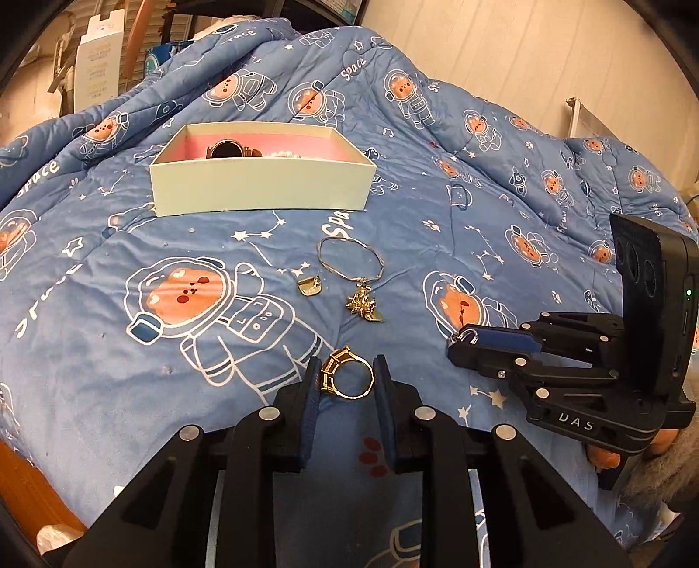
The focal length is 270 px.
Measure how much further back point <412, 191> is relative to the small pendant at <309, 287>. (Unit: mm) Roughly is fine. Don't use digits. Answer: one hundred sixty-four millimetres
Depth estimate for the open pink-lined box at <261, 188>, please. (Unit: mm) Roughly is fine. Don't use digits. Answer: two hundred two millimetres
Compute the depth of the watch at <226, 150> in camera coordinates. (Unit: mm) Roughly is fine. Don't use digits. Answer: two hundred thirty-five millimetres
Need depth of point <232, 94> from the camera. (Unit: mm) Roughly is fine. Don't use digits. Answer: two hundred ninety millimetres
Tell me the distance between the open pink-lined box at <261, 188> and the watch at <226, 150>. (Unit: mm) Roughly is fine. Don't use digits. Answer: ninety-three millimetres
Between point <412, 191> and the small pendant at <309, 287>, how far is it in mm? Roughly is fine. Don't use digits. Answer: two hundred thirty-seven millimetres
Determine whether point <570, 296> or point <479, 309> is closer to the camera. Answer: point <479, 309>
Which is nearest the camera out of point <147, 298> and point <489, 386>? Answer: point <147, 298>
